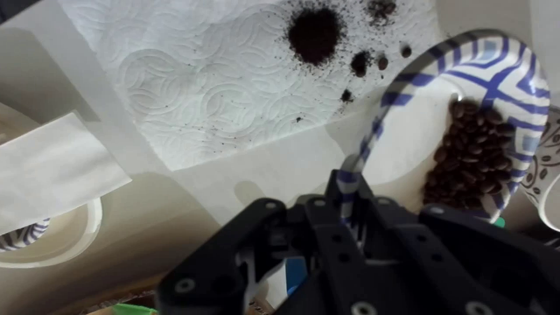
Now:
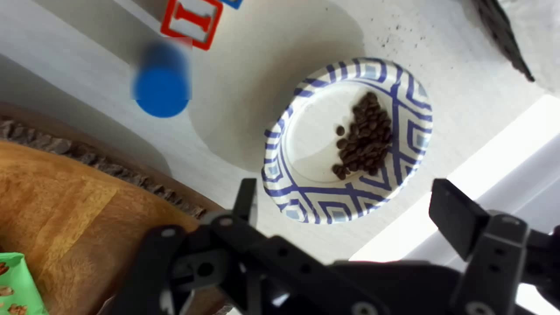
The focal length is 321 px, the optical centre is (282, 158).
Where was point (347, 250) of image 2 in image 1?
out of view
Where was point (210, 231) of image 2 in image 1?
on the gripper
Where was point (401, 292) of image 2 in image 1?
on the gripper
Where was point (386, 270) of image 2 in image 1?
on the gripper
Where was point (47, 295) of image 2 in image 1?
out of view
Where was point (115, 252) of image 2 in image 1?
out of view
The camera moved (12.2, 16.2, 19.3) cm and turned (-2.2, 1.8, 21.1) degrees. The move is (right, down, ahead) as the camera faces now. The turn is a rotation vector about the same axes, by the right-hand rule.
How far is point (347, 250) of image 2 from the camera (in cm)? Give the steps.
Same point in image 1: out of view, so can't triangulate
Estimated depth ≈ 38.7 cm
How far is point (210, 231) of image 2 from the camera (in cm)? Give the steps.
Same point in image 1: it moves with the camera, so can't triangulate
Estimated depth ≈ 11.1 cm
